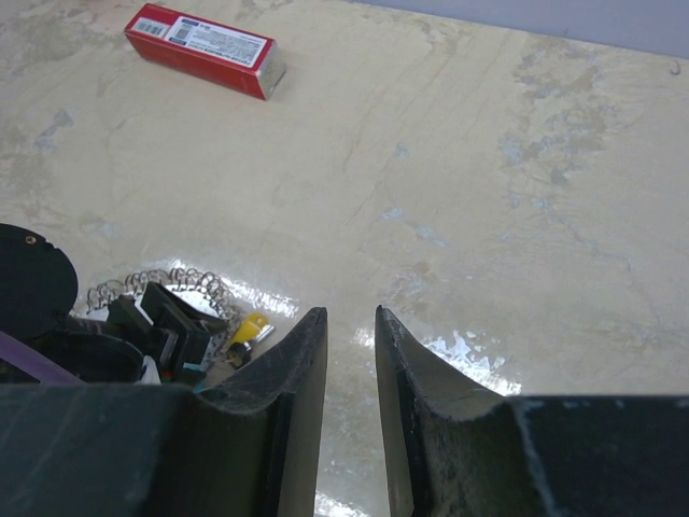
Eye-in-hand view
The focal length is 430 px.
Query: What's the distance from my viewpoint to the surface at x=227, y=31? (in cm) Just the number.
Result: 46.2
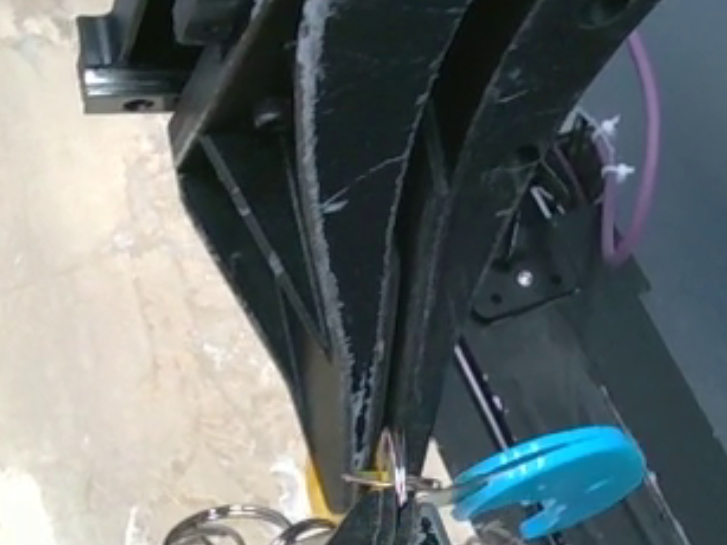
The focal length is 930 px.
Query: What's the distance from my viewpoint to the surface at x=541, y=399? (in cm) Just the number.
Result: 51.0
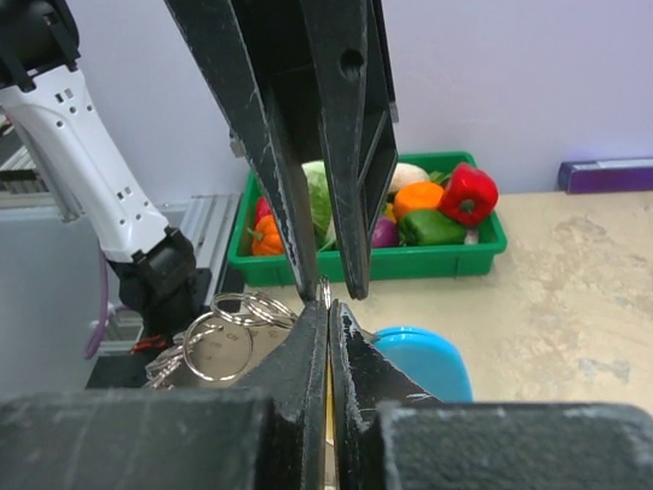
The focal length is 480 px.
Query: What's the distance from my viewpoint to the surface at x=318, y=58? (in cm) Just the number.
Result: 15.4
